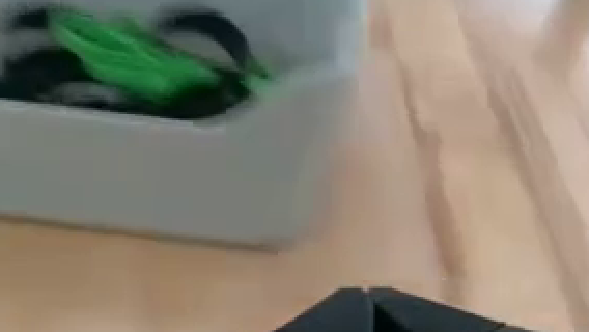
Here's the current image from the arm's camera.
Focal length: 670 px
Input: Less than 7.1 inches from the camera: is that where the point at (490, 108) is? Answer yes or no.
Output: no
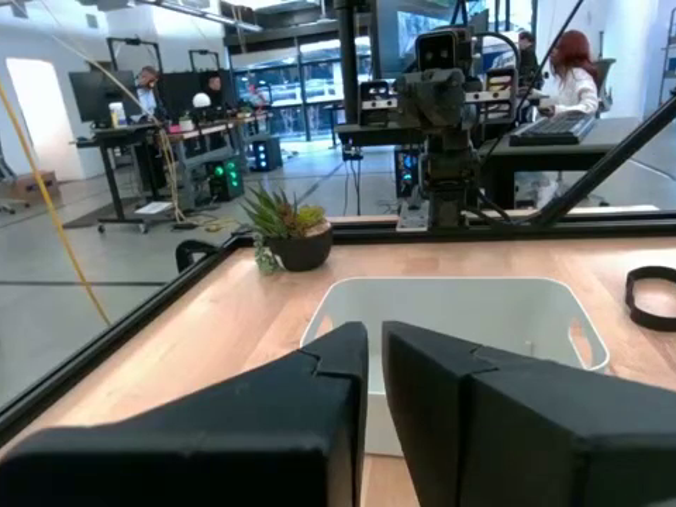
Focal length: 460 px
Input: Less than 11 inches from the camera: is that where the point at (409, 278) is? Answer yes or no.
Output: no
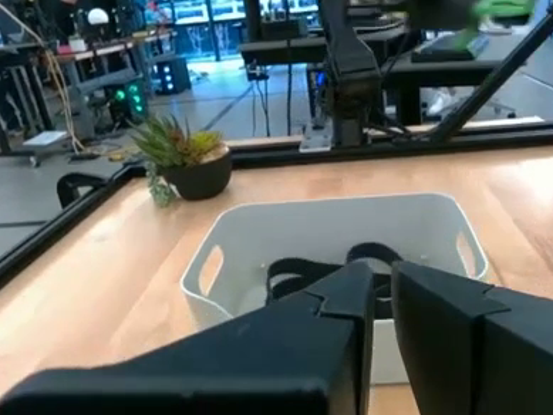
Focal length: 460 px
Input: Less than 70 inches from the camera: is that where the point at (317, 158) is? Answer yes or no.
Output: yes
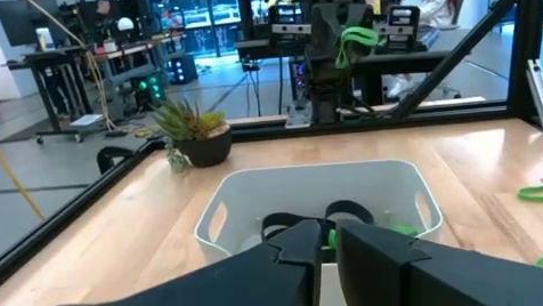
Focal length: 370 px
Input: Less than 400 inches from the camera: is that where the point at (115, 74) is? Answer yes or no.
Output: yes
